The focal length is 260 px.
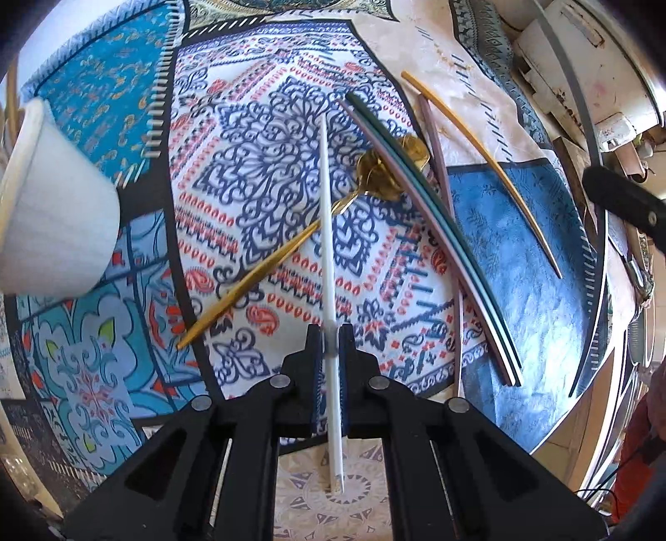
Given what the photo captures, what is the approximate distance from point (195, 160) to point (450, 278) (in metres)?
0.17

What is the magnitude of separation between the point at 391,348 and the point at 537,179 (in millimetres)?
225

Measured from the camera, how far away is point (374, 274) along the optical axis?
14.0 centimetres

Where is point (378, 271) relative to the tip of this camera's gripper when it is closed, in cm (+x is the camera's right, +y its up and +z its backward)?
(2.5, 3.3, -1.0)

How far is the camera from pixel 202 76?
0.13m

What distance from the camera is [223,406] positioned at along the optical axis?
0.07 metres

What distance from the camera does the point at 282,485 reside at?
112 millimetres

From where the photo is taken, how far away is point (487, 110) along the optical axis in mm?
184

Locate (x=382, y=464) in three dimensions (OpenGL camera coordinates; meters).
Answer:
(0.031, -0.124, -0.125)

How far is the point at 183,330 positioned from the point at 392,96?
0.21 metres

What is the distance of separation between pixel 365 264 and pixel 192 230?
0.10 meters

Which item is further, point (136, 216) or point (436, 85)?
point (436, 85)

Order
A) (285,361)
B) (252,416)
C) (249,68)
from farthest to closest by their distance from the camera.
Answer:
(249,68), (285,361), (252,416)

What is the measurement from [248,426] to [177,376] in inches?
3.21

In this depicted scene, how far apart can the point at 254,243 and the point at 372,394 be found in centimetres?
9.4

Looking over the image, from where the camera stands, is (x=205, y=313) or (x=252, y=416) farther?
(x=205, y=313)

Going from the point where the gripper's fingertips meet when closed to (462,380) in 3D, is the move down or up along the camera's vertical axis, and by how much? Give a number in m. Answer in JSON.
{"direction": "down", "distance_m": 0.040}

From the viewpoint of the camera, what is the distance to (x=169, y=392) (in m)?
0.11

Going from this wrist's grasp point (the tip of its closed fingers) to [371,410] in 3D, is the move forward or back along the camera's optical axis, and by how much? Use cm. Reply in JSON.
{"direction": "back", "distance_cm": 6.1}

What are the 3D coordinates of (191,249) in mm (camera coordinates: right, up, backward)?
(-76, 10, -121)

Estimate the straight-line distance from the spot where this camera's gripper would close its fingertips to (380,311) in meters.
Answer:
0.03

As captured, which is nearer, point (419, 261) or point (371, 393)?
point (371, 393)

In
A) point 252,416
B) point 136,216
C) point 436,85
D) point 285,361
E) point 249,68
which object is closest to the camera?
point 252,416

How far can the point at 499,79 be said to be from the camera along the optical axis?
0.21m

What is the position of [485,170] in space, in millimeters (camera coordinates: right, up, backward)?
(123, 79, -170)

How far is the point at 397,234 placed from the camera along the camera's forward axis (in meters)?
0.15

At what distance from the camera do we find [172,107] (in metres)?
0.13
